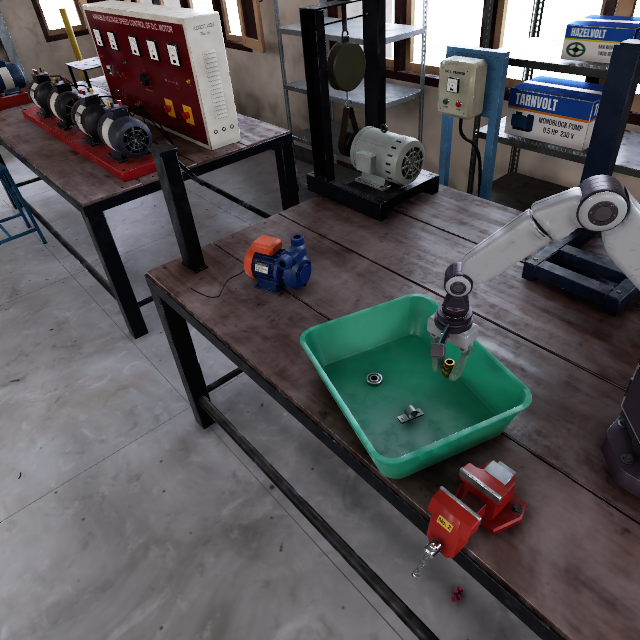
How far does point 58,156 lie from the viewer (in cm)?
283.5

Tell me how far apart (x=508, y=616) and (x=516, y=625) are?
0.101 ft

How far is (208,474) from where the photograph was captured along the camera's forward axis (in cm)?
207.9

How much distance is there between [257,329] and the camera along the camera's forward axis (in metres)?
1.50

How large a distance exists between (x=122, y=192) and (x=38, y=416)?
1.12 meters

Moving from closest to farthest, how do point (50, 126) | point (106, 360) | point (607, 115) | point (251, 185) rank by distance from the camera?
1. point (607, 115)
2. point (106, 360)
3. point (50, 126)
4. point (251, 185)

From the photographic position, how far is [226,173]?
453.1 centimetres

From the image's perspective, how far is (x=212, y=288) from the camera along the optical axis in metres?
1.69

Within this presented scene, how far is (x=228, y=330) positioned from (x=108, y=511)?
3.316 feet

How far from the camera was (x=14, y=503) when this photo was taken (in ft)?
6.71

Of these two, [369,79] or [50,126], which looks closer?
[369,79]

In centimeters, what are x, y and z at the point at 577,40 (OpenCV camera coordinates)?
(106.4, -115.5, 212.6)

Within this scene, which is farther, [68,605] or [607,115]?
[68,605]

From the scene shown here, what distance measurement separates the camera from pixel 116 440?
2.26 metres

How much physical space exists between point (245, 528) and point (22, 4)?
605.4 centimetres

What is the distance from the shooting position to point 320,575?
5.667 ft

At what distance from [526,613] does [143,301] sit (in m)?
2.36

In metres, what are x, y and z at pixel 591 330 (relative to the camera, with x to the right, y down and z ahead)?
(0.731, 0.028, 1.385)

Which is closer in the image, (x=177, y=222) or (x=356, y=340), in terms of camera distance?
(x=356, y=340)

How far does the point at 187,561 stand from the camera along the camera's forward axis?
1.80m

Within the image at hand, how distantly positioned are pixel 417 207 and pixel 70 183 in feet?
5.54

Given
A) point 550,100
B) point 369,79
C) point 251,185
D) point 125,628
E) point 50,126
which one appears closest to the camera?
point 125,628

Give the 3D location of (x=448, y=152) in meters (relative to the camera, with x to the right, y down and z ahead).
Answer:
(0.649, -0.846, 2.597)
